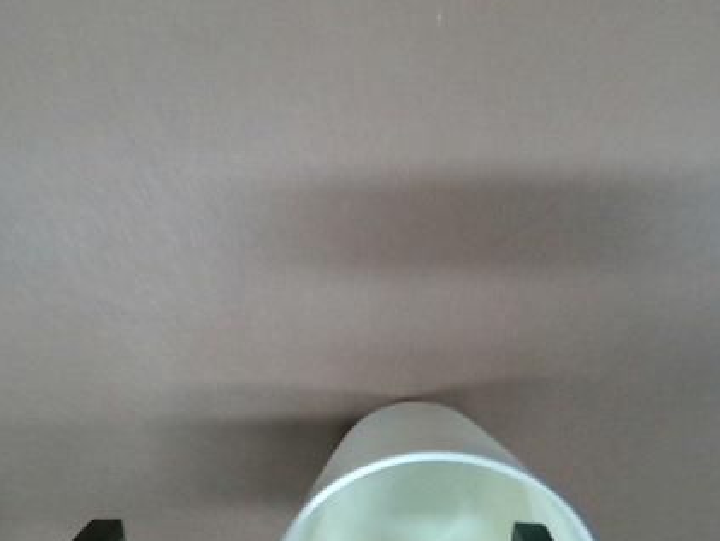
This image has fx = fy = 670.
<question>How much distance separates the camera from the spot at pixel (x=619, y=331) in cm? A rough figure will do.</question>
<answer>22</answer>
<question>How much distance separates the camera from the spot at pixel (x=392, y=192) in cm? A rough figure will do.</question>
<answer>22</answer>
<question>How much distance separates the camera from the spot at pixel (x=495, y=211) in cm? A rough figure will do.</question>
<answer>22</answer>
